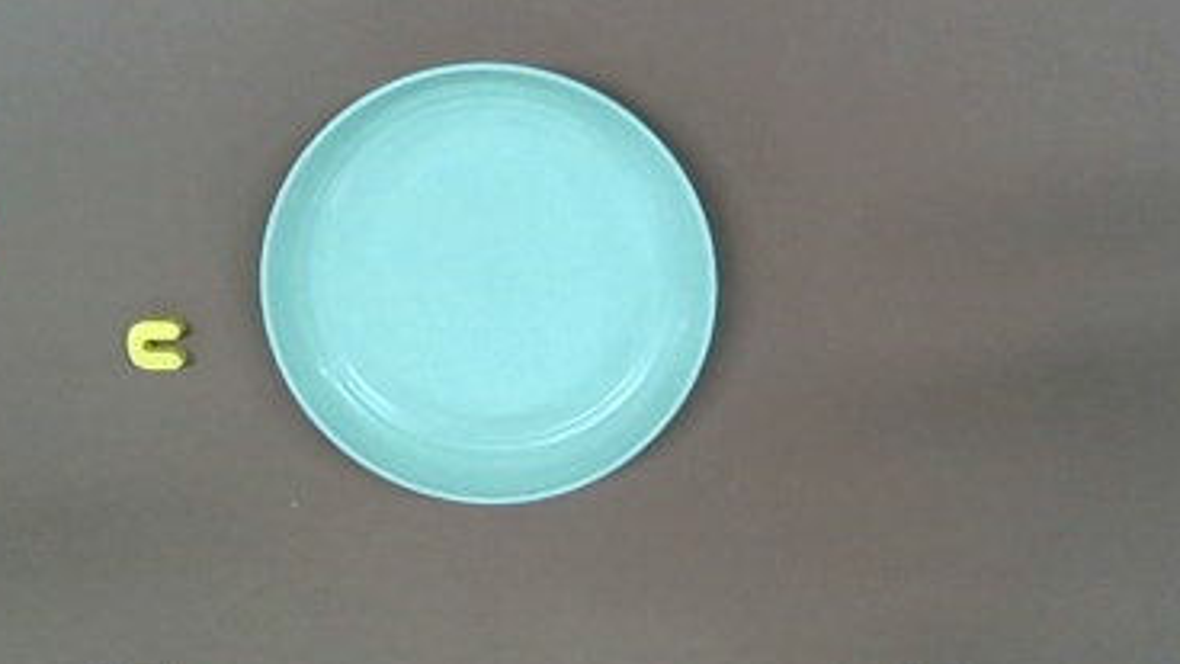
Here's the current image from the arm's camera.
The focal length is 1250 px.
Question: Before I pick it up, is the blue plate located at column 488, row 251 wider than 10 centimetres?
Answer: yes

